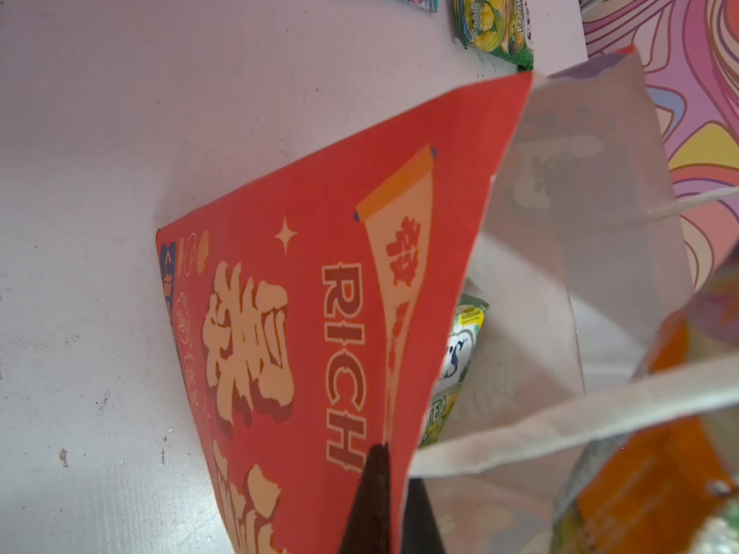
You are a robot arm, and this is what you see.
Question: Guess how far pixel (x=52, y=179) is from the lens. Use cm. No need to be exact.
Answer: 25 cm

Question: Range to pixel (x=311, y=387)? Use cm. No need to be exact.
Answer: 11 cm

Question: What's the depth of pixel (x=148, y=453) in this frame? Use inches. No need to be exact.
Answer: 11 in

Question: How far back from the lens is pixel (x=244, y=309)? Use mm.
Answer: 151 mm

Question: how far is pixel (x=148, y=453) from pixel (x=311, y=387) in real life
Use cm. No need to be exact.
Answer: 23 cm

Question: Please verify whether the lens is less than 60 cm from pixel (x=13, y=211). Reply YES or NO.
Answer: YES

